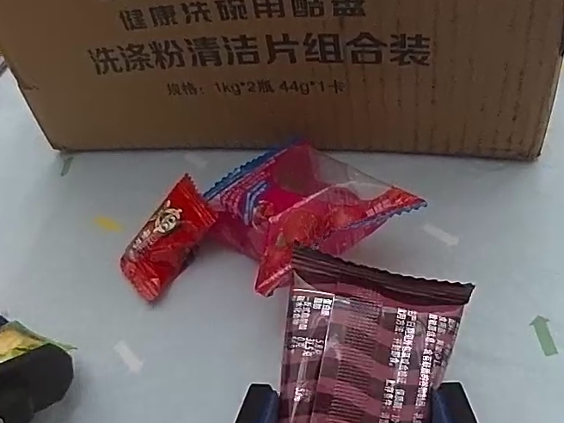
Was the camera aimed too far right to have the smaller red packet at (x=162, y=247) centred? yes
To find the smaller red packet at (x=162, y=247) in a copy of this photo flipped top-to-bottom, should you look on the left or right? left
